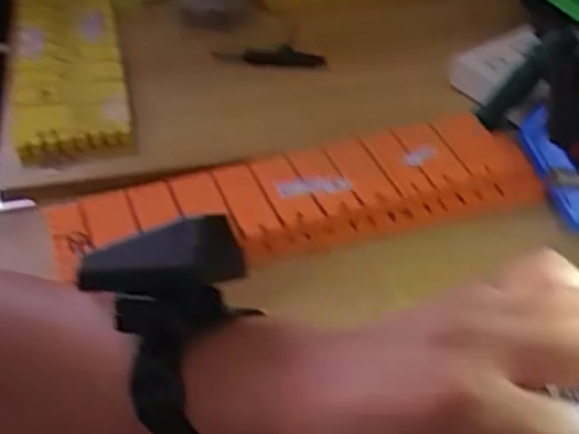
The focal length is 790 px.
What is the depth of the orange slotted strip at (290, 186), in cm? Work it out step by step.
Opposite edges: (53, 256), (521, 150)
Physical size ≈ 37.0 cm
Size in the image = sqrt((521 - 53)^2 + (256 - 150)^2) = 480 px
Depth = focal length * physical size / size in the image = 790 * 37.0 / 480 = 60.9 cm
